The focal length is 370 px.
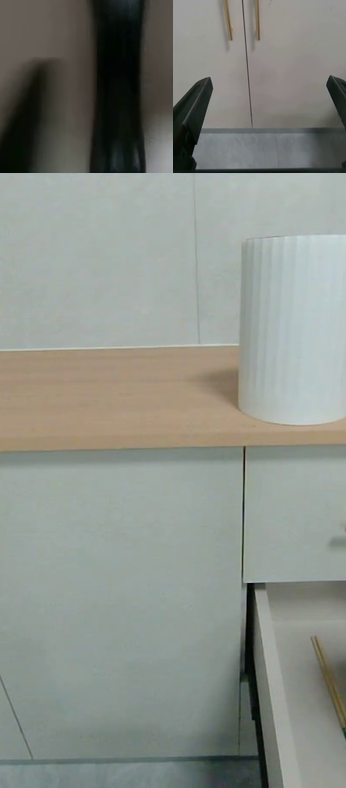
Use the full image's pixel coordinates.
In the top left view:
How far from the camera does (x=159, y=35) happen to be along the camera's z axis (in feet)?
0.49

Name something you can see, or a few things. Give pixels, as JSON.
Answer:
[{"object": "black spoon", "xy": [117, 46]}]

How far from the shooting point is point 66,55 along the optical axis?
15.6cm

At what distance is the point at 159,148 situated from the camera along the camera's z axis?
165 mm

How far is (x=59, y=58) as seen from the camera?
0.513 feet

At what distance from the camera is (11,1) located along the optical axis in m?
0.15

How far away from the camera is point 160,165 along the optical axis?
16.7cm

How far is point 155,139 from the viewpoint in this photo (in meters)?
0.16

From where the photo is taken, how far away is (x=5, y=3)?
0.15 meters
